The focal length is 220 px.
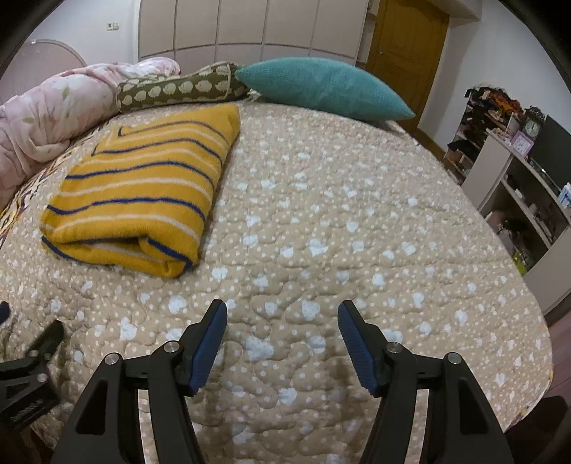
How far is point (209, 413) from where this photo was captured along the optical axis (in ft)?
0.318

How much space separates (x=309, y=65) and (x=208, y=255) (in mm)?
501

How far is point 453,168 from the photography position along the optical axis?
1630 millimetres

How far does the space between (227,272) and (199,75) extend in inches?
21.23

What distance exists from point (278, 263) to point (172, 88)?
57.1 centimetres

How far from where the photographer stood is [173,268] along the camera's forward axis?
0.485 ft

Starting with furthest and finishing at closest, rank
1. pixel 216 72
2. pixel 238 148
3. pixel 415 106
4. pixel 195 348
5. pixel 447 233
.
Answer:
pixel 415 106
pixel 216 72
pixel 238 148
pixel 447 233
pixel 195 348

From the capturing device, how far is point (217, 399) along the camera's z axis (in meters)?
0.104

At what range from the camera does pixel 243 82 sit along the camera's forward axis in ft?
1.322

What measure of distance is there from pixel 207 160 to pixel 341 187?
157mm

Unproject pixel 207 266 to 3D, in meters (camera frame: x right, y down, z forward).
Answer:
(-0.058, 0.016, 0.165)

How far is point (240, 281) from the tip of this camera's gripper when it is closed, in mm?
45

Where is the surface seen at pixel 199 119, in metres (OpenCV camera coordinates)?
(-0.101, -0.155, 0.223)

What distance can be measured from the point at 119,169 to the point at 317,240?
210 mm

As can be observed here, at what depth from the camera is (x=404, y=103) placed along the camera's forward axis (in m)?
0.374

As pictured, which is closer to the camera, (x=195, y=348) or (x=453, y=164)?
(x=195, y=348)

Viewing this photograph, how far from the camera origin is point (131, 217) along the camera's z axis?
0.135 metres

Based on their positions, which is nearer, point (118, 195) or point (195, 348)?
point (195, 348)

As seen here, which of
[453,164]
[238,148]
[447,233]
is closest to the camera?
[447,233]

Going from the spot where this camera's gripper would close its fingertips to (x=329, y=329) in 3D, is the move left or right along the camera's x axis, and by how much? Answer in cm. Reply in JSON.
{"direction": "right", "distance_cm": 3.2}

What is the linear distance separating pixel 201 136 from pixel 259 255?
14.7 cm

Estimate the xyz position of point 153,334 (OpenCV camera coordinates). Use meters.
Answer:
(-0.087, 0.060, 0.122)

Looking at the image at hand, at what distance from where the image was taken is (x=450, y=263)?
0.192 meters

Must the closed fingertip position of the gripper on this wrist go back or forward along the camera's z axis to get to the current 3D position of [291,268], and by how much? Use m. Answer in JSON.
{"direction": "forward", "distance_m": 0.045}

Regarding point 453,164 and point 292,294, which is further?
point 453,164

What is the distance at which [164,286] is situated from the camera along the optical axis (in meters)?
0.150

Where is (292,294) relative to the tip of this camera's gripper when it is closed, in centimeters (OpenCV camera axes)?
(0.7, -0.1, 2.8)
